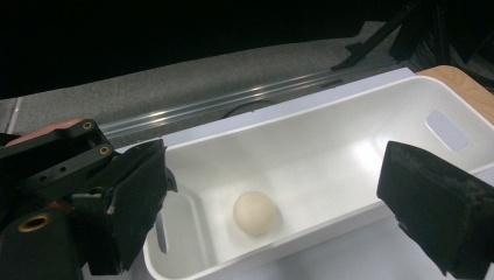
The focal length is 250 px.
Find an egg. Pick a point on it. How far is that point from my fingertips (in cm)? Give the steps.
Where the fingertips would meet: at (266, 154), depth ≈ 11.2 cm
Egg: at (254, 212), depth ≈ 26.6 cm
Forward = object depth − fingertip depth = 26.6 − 11.2 = 15.4 cm
Right of the fingertips ≈ 0.0 cm
Down from the fingertips ≈ 7.0 cm
Total distance = √(forward² + right² + down²) = √(15.4² + 0.0² + 7.0²) = 16.9 cm
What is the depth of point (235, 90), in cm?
128.5
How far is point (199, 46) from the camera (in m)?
1.179
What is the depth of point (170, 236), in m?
0.209
